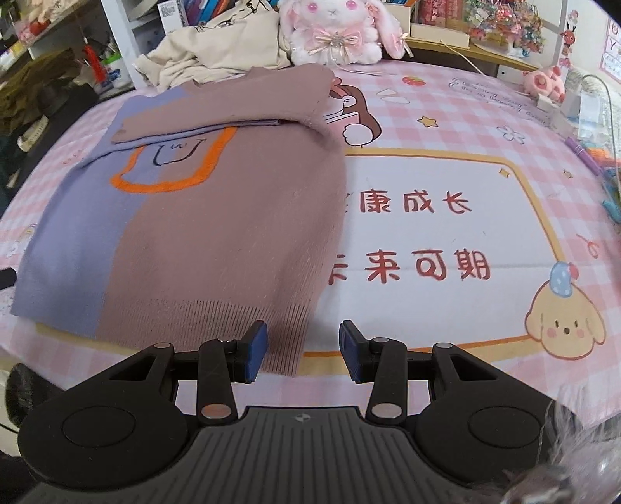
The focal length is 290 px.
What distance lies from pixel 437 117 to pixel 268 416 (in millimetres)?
371

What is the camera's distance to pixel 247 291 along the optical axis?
18.1 cm

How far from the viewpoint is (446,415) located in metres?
0.051

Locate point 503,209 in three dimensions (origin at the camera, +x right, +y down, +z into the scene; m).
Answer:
(0.184, -0.044, 0.213)

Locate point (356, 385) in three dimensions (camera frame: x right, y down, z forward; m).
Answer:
(0.033, 0.074, 0.154)

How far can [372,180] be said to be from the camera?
24.4 centimetres

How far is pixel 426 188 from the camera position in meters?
0.234

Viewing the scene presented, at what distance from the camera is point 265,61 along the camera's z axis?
413mm

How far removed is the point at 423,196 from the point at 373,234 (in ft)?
0.210

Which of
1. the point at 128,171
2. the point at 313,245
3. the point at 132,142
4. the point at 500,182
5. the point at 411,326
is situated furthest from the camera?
the point at 132,142

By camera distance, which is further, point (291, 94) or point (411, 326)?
point (291, 94)

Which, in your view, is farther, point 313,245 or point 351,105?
point 351,105

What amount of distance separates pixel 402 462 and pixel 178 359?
7.3cm

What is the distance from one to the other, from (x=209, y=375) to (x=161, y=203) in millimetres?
227

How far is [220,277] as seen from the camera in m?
0.199

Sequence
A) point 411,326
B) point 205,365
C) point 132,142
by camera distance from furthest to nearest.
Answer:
point 132,142
point 411,326
point 205,365

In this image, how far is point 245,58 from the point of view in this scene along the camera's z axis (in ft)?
1.365

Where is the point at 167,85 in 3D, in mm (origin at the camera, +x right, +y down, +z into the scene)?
(-253, -330, 437)

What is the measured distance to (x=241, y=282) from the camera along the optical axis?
0.191m

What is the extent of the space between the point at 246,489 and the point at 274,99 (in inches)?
14.72

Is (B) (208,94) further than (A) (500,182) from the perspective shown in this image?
Yes

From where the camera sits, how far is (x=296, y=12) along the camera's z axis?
1.122 feet

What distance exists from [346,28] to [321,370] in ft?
1.568
